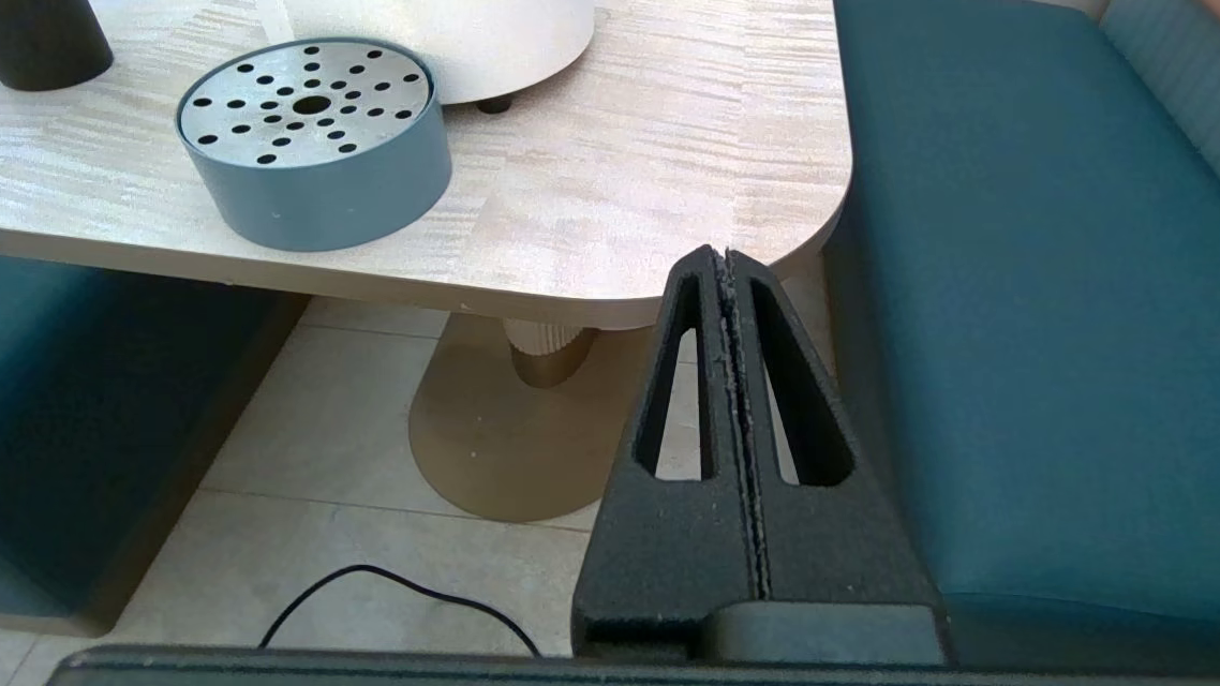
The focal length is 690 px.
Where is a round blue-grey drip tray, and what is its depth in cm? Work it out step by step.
Location: (312, 119)
Opposite edges: (197, 168), (441, 120)
Size in pixels = sqrt((441 - 197)^2 + (168 - 120)^2) = 249 px
True size ≈ 11.1 cm
Depth = focal length * true size / size in pixels = 690 * 11.1 / 249 = 30.8 cm
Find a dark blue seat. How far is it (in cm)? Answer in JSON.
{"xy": [1088, 346], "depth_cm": 71.8}
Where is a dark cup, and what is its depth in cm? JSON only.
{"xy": [35, 35], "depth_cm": 39.8}
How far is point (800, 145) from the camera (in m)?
0.414
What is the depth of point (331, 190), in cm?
31.4
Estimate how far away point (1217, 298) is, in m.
0.778
